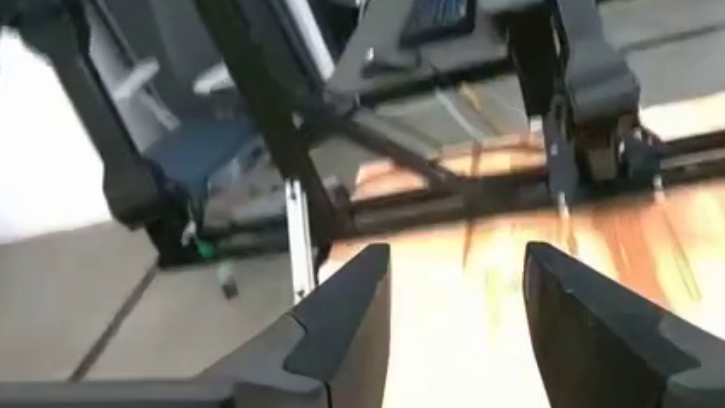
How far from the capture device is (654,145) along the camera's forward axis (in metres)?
0.623

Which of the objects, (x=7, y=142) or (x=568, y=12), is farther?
(x=7, y=142)

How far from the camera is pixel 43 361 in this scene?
231.0 cm

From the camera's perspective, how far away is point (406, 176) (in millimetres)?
786

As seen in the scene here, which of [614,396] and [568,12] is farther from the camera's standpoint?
[568,12]

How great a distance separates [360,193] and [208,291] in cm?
163.2

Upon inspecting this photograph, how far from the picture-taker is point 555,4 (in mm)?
529

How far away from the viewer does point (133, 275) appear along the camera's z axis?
2.586 metres

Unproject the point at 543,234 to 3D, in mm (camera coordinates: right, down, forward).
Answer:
(206, 35, 614)

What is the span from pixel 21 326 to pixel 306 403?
9.704 feet

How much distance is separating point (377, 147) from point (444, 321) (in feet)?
0.702

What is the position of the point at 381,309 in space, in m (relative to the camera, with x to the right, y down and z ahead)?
(0.003, 0.017, 0.090)

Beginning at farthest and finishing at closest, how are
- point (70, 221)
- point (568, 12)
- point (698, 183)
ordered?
point (70, 221), point (698, 183), point (568, 12)

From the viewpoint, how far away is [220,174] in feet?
6.295

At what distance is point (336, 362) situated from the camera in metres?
0.064

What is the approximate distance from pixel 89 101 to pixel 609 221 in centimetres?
61.9

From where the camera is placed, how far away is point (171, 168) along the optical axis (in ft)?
6.648

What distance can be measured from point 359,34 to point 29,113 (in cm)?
228.3

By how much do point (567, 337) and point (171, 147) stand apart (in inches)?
88.59

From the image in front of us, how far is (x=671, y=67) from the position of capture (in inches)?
91.51

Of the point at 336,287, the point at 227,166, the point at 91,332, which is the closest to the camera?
the point at 336,287

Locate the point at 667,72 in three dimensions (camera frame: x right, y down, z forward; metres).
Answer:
(1.353, -0.579, 2.299)
